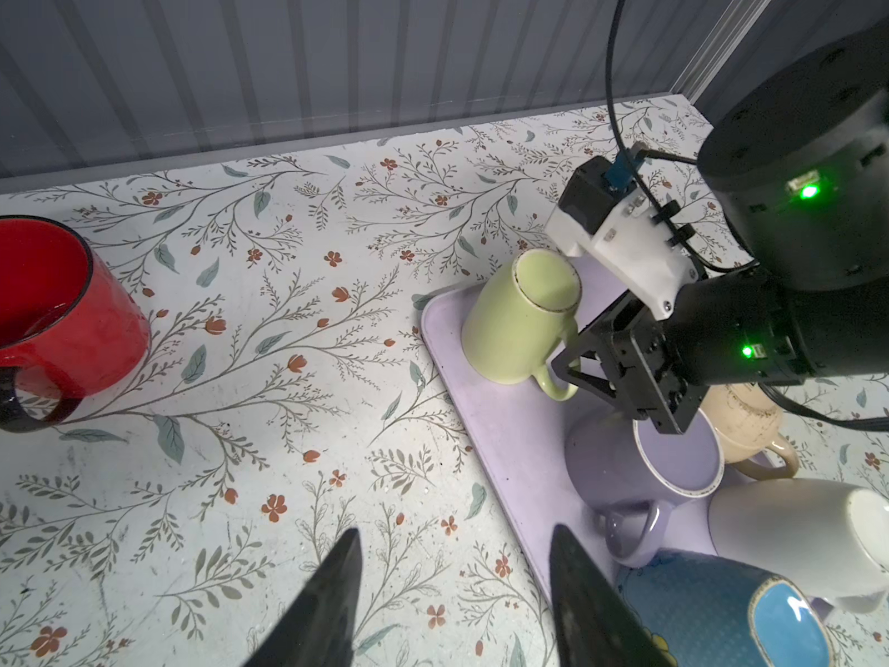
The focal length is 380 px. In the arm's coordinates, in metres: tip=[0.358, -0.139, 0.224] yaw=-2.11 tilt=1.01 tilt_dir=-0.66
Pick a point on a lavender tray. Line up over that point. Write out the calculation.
Lavender tray: at (504, 438)
Where the gripper would land: (397, 562)
Offset right in the picture ~ 0.088 m
Offset up in the picture ~ 0.087 m
Picture right, in the arm's axes = (cos(yaw), sin(yaw)) = (cos(-2.11), sin(-2.11)) = (-0.513, -0.858)
Picture up, in the arm's axes = (-sin(yaw), cos(yaw)) = (0.858, -0.513)
Move = offset right * picture right + offset up * picture up = 0.088 * (-0.513, -0.858) + 0.087 * (0.858, -0.513) = (0.030, -0.120) m
Goal = tip + move = (0.358, -0.139) + (0.030, -0.120) = (0.388, -0.259) m
Distance to move = sqrt(0.030**2 + (-0.120)**2) = 0.124 m
Lined up before moving (within 0.02 m)? 0.124 >= 0.02, so no
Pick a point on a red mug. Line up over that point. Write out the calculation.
Red mug: at (30, 306)
Where the gripper would land: (397, 562)
Offset right in the picture ~ -0.278 m
Offset up in the picture ~ 0.152 m
Picture right, in the arm's axes = (cos(yaw), sin(yaw)) = (cos(-2.11), sin(-2.11)) = (-0.513, -0.858)
Picture up, in the arm's axes = (-sin(yaw), cos(yaw)) = (0.858, -0.513)
Move = offset right * picture right + offset up * picture up = -0.278 * (-0.513, -0.858) + 0.152 * (0.858, -0.513) = (0.273, 0.161) m
Goal = tip + move = (0.358, -0.139) + (0.273, 0.161) = (0.631, 0.022) m
Distance to move = sqrt(0.273**2 + 0.161**2) = 0.317 m
Lined up before moving (within 0.02 m)? 0.317 >= 0.02, so no
